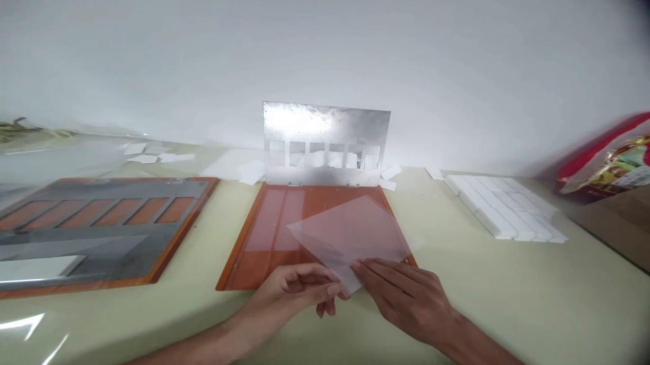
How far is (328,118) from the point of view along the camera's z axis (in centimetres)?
35.8

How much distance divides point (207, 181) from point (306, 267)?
35.0 centimetres

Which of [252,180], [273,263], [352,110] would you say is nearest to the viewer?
[273,263]

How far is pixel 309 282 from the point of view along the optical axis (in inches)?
8.49

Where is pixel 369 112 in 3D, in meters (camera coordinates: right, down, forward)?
(0.088, -0.208, 0.367)

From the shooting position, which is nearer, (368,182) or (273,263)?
(273,263)

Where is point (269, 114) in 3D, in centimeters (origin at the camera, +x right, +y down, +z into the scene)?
(-13.3, -19.0, 34.4)

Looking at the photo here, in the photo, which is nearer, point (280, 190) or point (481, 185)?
point (280, 190)

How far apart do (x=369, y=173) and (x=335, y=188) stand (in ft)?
0.343

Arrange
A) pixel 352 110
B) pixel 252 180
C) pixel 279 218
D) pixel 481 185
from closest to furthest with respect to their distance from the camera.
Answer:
pixel 279 218 → pixel 352 110 → pixel 252 180 → pixel 481 185

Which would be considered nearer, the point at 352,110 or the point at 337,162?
the point at 352,110

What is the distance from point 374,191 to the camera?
41.5cm

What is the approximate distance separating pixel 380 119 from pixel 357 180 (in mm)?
201

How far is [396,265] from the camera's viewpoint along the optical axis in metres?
0.214

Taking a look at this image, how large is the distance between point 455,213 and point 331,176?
337 mm

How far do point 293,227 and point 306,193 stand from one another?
11.2 cm

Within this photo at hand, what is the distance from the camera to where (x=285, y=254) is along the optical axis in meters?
0.268

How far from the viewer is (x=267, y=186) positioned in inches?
15.35

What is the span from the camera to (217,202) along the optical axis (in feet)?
1.140

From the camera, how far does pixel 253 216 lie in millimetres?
321

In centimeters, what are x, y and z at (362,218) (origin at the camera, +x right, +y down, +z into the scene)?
(6.5, 10.6, 33.4)

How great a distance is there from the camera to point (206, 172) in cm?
41.4

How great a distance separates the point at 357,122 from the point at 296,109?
0.141 meters
